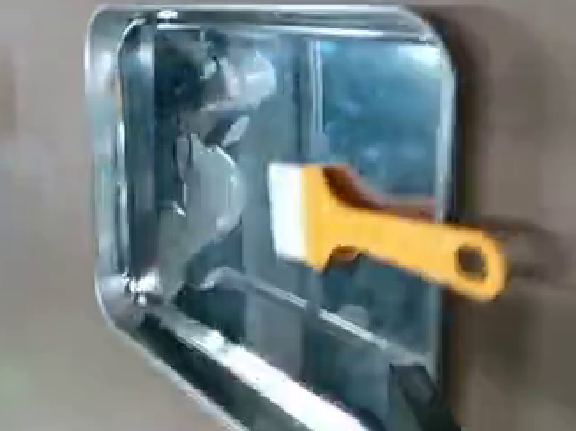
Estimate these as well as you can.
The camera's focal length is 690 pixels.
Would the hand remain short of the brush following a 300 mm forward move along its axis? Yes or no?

no

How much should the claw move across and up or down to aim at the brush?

47 mm right, then 5 mm up

